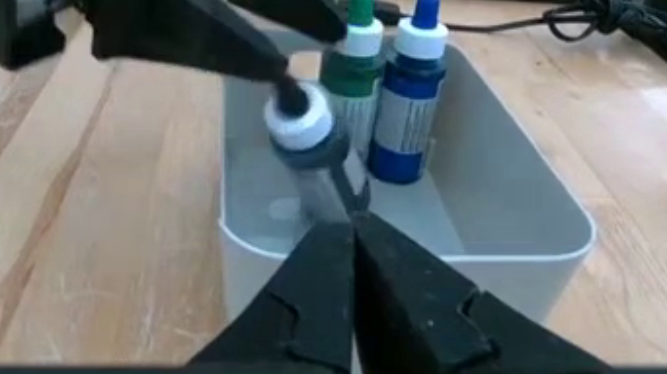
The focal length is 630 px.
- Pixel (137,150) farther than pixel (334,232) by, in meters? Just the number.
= 0.288
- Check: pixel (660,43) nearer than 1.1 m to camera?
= yes
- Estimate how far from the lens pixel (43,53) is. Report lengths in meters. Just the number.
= 0.243
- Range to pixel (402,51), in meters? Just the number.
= 0.333
